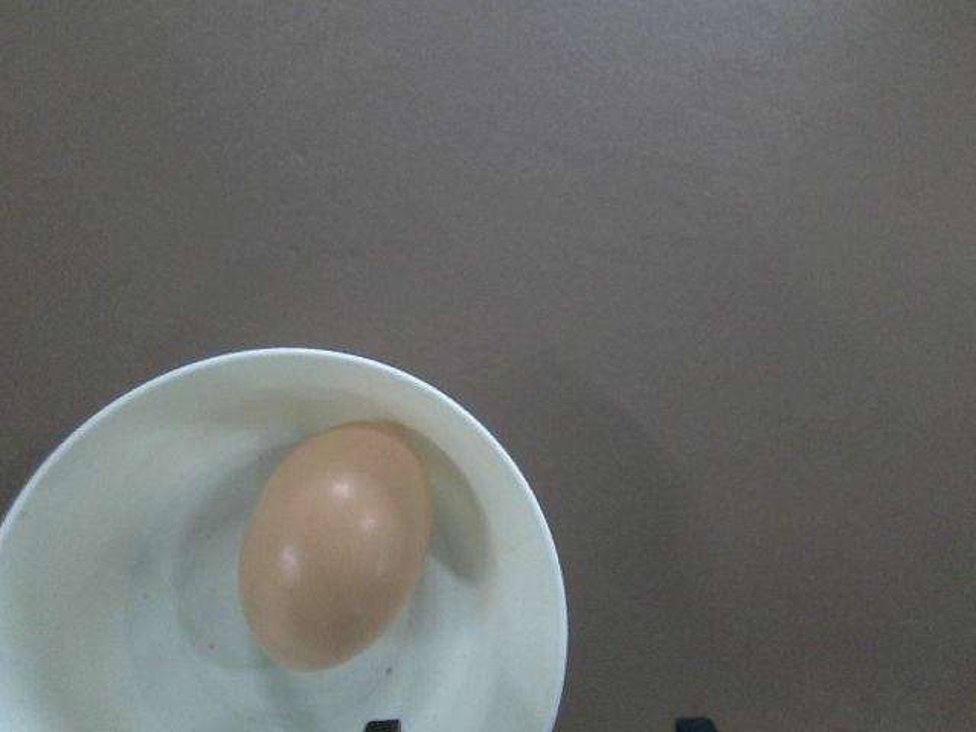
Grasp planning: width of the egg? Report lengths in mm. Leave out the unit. 41
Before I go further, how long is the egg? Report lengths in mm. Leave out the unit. 58
